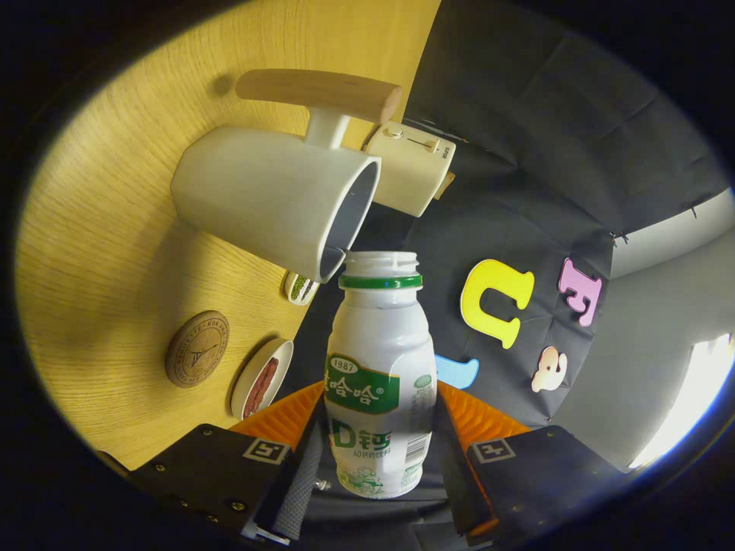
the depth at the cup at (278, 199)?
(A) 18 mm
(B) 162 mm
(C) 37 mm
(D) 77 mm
(D) 77 mm
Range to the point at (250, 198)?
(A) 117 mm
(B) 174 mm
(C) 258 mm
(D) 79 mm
(D) 79 mm
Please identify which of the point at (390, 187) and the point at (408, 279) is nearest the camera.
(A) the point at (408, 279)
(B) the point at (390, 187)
(A) the point at (408, 279)
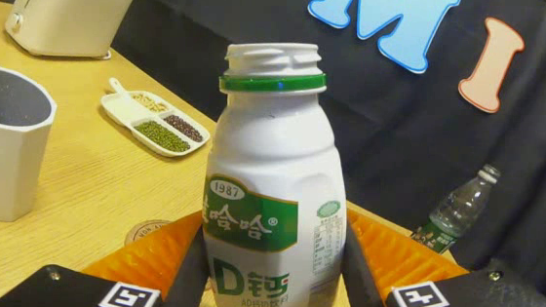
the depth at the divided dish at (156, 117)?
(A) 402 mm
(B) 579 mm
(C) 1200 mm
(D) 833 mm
(A) 402 mm
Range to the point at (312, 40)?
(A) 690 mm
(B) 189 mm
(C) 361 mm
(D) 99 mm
(A) 690 mm
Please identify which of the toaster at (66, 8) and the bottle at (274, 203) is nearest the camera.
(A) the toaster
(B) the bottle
(B) the bottle
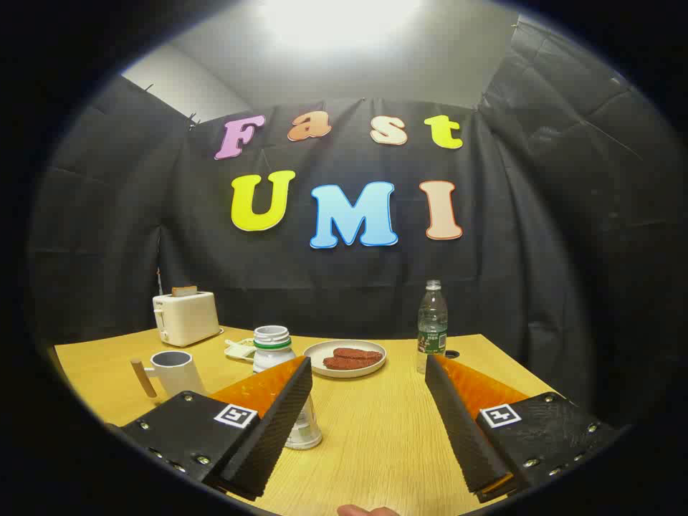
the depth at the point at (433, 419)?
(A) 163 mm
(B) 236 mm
(B) 236 mm
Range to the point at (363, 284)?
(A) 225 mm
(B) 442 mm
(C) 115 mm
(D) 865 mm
(D) 865 mm
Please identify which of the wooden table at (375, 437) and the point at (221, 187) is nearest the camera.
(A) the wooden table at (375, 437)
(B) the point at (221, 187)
(A) the wooden table at (375, 437)
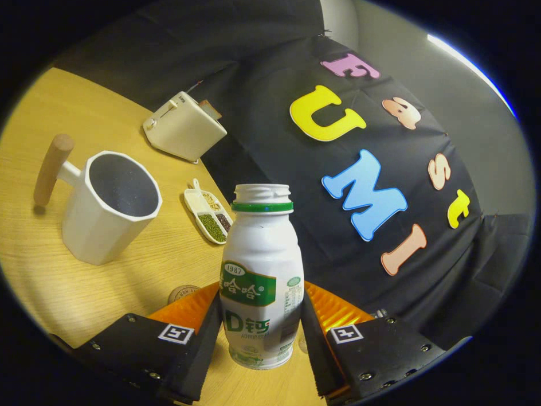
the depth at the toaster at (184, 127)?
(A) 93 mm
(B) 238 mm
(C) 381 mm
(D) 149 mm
(C) 381 mm
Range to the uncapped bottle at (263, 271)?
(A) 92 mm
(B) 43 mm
(A) 92 mm
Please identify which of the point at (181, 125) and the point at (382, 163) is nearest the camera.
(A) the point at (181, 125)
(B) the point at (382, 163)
(A) the point at (181, 125)
